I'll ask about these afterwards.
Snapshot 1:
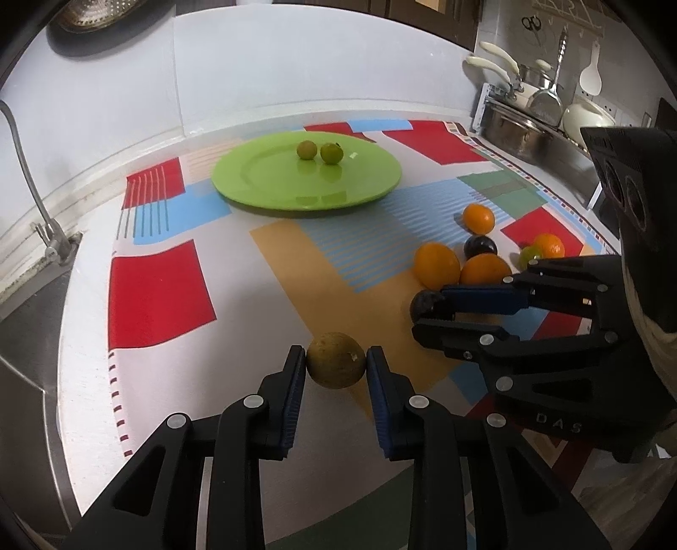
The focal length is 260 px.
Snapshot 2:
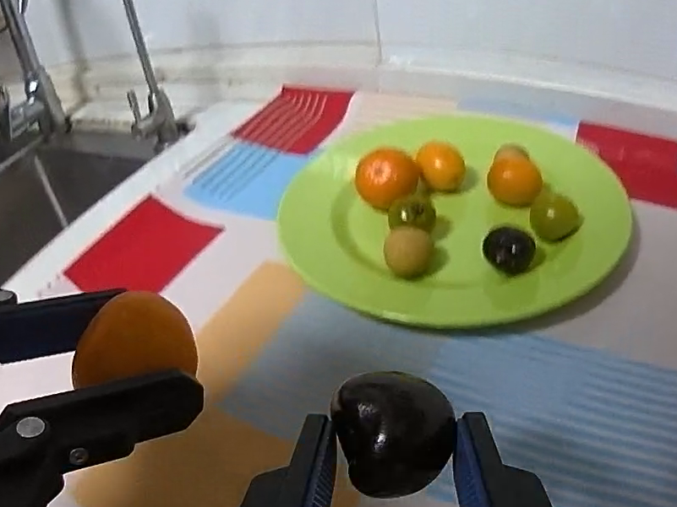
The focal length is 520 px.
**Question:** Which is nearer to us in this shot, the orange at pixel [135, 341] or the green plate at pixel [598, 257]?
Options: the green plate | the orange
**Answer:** the orange

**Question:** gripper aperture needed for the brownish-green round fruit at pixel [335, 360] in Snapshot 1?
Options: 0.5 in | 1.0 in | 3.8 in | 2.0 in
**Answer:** 1.0 in

